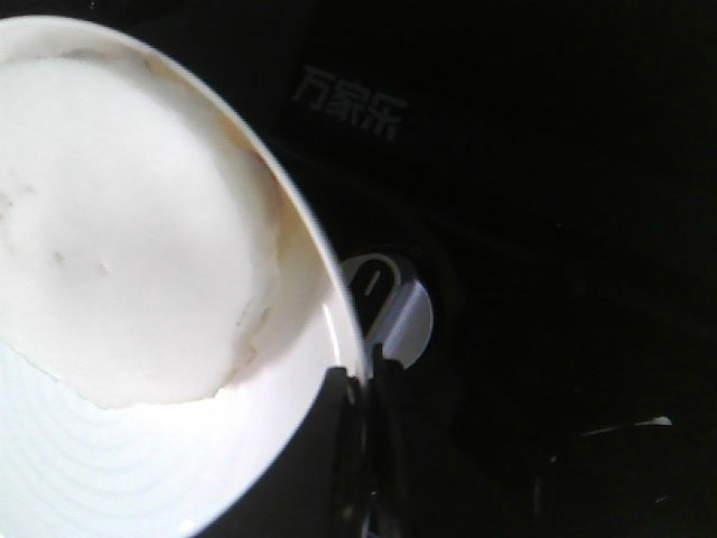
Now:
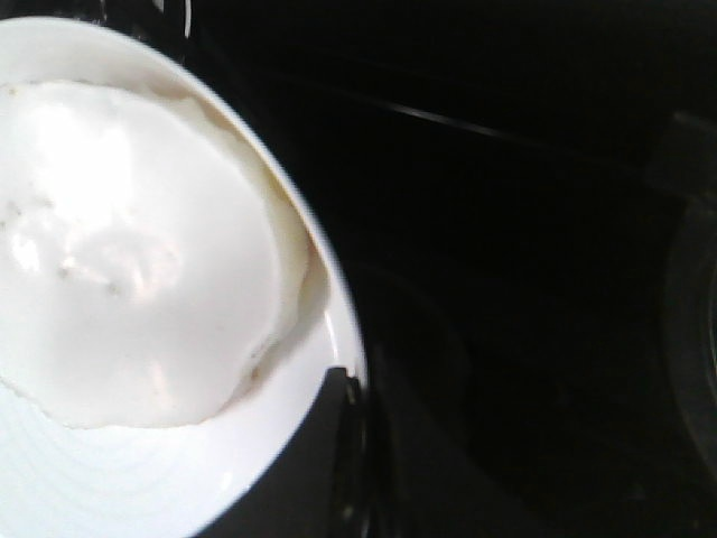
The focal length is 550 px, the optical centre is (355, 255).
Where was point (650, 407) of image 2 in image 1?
out of view
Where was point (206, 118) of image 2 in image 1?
moved
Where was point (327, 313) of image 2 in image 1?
moved
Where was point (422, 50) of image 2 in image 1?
out of view
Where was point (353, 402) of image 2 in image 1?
on the gripper
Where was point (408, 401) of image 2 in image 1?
on the gripper
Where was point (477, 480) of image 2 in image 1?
on the gripper
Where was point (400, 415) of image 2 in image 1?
on the gripper
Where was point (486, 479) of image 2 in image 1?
on the gripper
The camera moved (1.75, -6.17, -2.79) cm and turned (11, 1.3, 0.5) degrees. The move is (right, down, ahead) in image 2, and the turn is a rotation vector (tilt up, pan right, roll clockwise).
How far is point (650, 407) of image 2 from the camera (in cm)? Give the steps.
Same point in image 1: out of view, so can't triangulate
Depth ~ 20.3 cm
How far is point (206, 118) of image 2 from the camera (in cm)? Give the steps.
Same point in image 1: it moved, so can't triangulate
Depth ~ 11.6 cm
